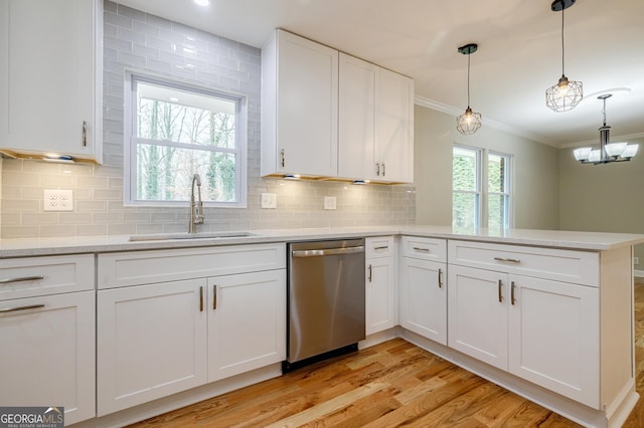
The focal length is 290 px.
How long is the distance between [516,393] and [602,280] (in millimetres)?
856

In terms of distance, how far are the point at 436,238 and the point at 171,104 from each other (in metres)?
2.19

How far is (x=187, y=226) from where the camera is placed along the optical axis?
83.0 inches

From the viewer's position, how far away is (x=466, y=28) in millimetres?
2146

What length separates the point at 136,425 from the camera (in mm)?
1502

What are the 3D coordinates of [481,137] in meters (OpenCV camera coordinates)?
(2.30, -1.11, 4.22)

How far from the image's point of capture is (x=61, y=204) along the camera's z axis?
1.72 meters

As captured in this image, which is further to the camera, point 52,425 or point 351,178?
point 351,178

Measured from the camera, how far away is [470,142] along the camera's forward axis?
4070mm

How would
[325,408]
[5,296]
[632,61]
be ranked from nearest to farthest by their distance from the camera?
[5,296], [325,408], [632,61]

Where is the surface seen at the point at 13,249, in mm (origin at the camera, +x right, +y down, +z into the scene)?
(-1257, 146, 1190)

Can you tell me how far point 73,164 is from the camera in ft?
5.77

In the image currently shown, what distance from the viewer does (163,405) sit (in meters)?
1.59

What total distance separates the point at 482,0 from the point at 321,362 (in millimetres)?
2646

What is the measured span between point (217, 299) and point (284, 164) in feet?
3.49

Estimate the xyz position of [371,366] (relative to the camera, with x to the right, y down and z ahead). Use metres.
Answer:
(0.35, 1.08, 2.07)

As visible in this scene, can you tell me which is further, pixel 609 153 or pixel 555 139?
pixel 555 139

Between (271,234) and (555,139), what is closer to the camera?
(271,234)

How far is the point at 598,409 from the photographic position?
1.43 meters

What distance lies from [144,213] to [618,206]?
7256 mm

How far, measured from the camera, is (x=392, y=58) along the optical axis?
2.58 meters

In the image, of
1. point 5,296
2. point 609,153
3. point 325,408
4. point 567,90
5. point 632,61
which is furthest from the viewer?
point 609,153

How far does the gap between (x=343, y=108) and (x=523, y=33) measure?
144 centimetres
